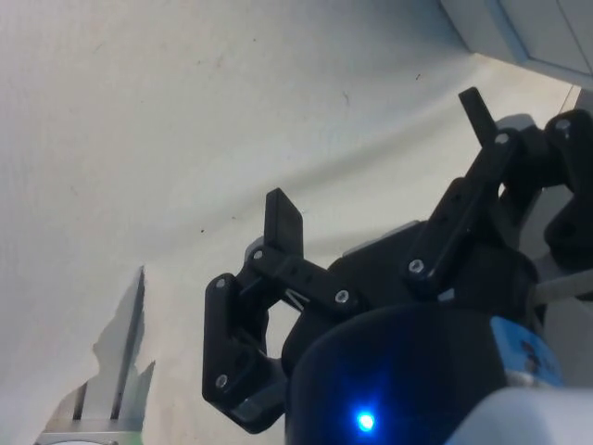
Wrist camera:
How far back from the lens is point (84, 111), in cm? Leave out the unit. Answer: 48.9
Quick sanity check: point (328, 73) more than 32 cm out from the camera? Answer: yes
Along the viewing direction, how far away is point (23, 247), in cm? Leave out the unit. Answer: 52.4
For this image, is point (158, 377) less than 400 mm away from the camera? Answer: no
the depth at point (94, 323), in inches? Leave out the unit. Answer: 22.8
